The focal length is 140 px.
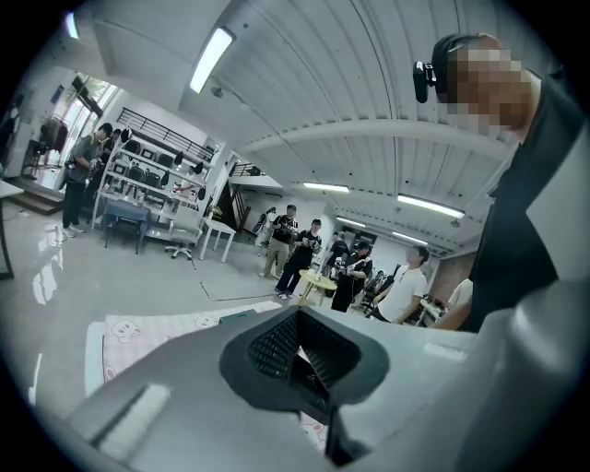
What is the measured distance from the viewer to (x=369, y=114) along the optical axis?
1271 mm

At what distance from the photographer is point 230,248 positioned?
12.693 ft

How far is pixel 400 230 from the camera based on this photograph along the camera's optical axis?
4.00 metres

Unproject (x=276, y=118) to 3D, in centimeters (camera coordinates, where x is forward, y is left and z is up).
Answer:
(193.6, 34.5, 200.9)

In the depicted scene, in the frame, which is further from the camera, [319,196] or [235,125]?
[319,196]

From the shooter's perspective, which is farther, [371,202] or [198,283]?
[371,202]

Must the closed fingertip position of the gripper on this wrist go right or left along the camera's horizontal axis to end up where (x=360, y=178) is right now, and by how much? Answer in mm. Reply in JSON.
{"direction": "right", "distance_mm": 1395}

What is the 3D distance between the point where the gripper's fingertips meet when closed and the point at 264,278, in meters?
3.00

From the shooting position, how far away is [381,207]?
141.77 inches

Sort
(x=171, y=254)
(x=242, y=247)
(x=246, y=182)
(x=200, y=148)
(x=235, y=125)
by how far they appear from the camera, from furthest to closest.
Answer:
1. (x=200, y=148)
2. (x=246, y=182)
3. (x=242, y=247)
4. (x=235, y=125)
5. (x=171, y=254)

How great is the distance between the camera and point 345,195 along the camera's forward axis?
149.91 inches

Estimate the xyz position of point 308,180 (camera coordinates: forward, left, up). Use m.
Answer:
(3.995, -0.355, 1.699)

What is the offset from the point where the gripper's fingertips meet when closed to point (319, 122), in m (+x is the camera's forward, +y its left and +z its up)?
(1.622, -0.335, 1.774)

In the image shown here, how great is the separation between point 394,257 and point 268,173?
501.6cm

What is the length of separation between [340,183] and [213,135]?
129.99 inches

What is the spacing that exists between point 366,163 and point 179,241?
3778mm

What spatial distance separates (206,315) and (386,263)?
5.32 metres

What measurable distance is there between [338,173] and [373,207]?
1.70m

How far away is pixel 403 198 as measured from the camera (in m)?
2.01

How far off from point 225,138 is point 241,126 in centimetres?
61.2

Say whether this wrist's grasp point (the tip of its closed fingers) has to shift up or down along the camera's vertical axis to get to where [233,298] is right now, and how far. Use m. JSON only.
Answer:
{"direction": "down", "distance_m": 0.825}

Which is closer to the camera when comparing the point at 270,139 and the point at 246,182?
the point at 270,139

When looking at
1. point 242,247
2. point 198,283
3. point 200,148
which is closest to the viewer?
point 198,283

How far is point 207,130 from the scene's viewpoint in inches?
93.95

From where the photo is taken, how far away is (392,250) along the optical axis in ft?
14.21

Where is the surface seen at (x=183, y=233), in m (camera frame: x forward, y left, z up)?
(2.133, 2.038, 0.059)

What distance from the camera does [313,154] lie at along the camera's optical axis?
263.5 cm
